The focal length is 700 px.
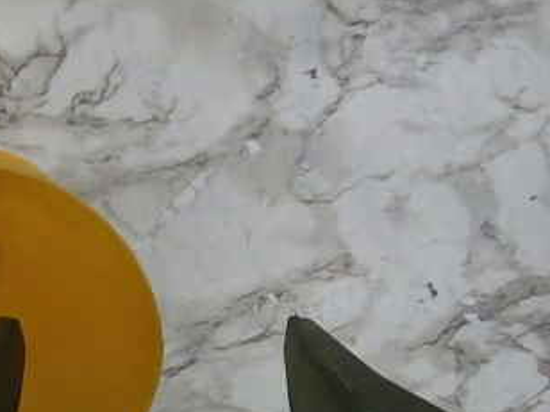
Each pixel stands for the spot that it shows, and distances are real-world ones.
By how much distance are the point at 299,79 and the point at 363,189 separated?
67 millimetres

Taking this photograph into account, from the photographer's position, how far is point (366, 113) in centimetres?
36.8

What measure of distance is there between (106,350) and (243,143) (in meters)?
0.20

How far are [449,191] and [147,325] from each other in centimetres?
26.5

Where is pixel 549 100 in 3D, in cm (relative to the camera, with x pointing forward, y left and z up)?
(41.1, -15.0, 5.8)

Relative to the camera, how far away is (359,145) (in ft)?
1.21

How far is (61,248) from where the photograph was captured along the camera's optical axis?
0.16 metres

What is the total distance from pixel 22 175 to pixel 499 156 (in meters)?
0.31

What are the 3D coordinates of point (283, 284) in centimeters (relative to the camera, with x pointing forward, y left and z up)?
(36.1, -0.3, -4.1)

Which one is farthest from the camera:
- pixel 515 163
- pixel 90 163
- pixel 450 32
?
pixel 515 163

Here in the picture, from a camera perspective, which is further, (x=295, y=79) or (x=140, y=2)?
(x=295, y=79)

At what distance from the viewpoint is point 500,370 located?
423 mm

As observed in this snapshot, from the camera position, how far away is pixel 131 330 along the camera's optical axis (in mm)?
160

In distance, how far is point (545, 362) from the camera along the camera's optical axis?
17.12 inches

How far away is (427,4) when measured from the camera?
1.226ft

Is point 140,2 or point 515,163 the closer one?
point 140,2

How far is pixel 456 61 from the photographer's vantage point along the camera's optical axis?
385 mm

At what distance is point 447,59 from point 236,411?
0.701 feet

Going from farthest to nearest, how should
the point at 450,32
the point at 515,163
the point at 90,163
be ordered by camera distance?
the point at 515,163 → the point at 450,32 → the point at 90,163

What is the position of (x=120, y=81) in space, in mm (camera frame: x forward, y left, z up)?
(317, 71, 57)

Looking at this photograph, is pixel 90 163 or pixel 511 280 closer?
pixel 90 163

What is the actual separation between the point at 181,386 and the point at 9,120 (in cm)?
15.4

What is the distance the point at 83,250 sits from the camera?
0.16 metres
